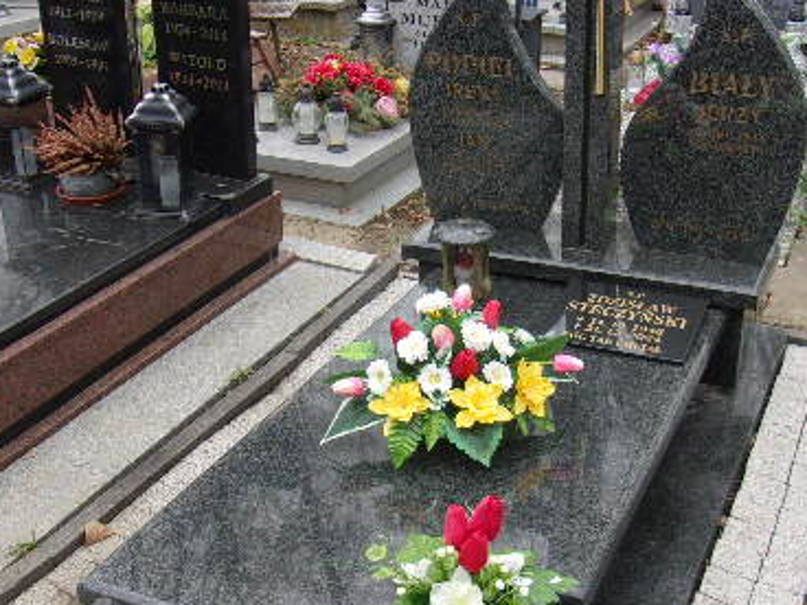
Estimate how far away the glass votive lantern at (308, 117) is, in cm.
456.4
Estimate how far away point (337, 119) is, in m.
4.187
